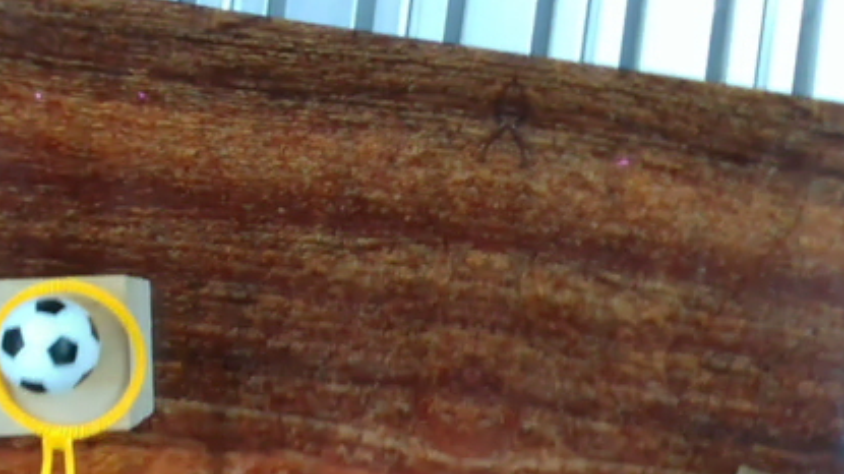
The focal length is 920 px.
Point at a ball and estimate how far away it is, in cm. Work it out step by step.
Pixel: (47, 344)
Opposite edges: (47, 298), (47, 393)
Span in the image = 393 - 298 = 95 px
Actual span: about 3.3 cm
Distance = focal length * actual span / span in the image = 920 * 3.3 / 95 = 32.0 cm
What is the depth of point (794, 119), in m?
0.413
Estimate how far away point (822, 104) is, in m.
0.413
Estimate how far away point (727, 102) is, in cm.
41.2
